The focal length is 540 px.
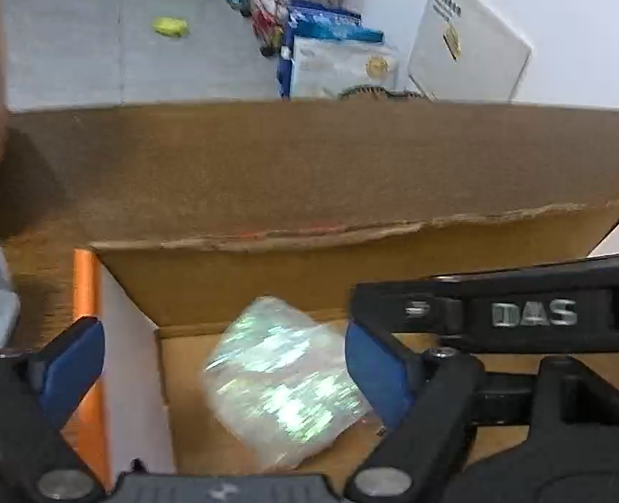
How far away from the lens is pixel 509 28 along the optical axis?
1.064 metres

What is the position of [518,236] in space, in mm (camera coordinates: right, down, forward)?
(116, -6, 285)

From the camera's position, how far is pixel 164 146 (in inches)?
13.78

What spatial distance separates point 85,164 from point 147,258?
149 mm

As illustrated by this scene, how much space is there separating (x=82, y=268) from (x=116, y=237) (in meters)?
0.106

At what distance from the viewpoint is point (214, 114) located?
384 mm

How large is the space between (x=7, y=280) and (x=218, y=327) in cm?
10.6

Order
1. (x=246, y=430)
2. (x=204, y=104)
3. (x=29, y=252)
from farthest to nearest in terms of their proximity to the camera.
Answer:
(x=204, y=104)
(x=29, y=252)
(x=246, y=430)

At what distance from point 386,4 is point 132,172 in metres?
1.450

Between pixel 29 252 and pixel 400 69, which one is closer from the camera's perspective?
pixel 29 252

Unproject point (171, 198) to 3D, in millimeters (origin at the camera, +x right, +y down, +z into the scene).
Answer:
(-83, -31, 320)

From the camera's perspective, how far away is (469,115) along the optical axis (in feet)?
1.504

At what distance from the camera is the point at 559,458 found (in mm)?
66

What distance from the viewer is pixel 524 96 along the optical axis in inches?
42.09

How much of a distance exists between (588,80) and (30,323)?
1003 millimetres

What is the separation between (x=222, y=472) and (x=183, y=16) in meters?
2.158

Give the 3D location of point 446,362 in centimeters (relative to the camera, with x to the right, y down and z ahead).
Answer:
(2.8, 2.2, 10.5)

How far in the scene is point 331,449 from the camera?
23.5cm

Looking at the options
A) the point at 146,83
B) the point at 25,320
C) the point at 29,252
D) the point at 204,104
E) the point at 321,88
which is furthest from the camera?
the point at 146,83

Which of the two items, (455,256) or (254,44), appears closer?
(455,256)

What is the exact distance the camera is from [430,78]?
4.490 ft

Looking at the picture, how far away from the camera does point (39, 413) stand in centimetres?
7.5

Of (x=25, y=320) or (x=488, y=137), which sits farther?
(x=488, y=137)
